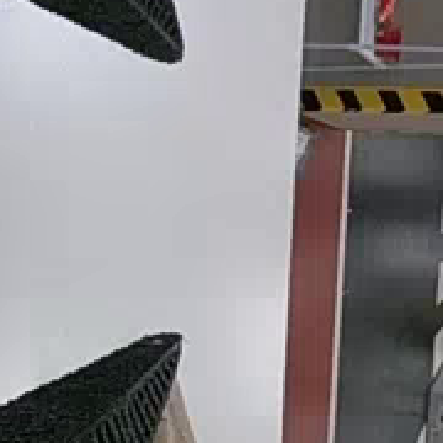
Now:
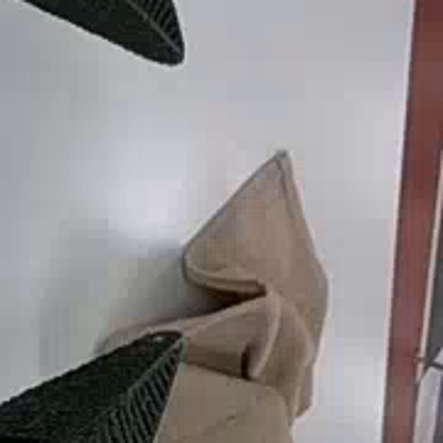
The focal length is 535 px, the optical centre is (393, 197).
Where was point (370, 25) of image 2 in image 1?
[252, 242]
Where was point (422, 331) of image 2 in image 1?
out of view
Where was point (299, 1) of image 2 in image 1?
[188, 226]
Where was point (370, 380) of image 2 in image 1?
out of view
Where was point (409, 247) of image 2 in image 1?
out of view
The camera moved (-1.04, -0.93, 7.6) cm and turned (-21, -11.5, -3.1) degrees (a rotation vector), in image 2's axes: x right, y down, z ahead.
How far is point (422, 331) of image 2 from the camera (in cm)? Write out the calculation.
Same point in image 1: out of view, so can't triangulate
Depth ≈ 369.3 cm
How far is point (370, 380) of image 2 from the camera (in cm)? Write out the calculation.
Same point in image 1: out of view, so can't triangulate
Depth ≈ 72.9 cm
